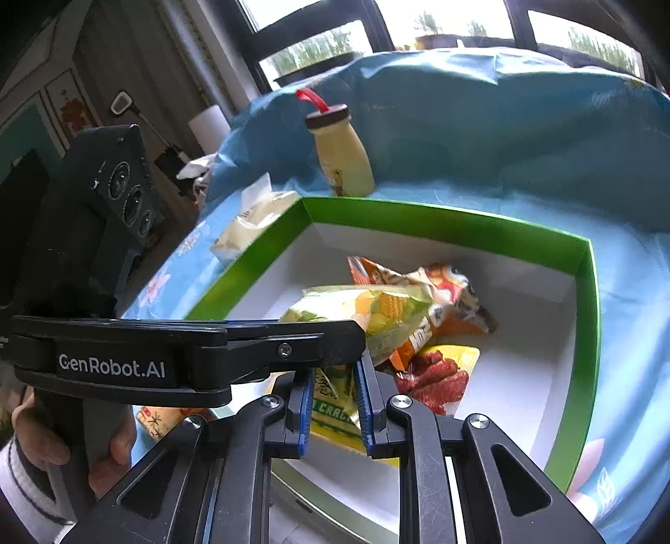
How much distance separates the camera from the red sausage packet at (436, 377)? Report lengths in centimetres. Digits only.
12.0
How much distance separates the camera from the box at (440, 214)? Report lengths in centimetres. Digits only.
17.8
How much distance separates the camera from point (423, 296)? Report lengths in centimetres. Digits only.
12.6
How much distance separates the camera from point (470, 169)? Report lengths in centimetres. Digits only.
29.3
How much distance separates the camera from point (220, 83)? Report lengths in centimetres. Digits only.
88.7
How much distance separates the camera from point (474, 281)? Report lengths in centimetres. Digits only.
20.0
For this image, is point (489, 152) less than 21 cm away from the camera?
nope
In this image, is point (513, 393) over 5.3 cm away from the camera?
yep
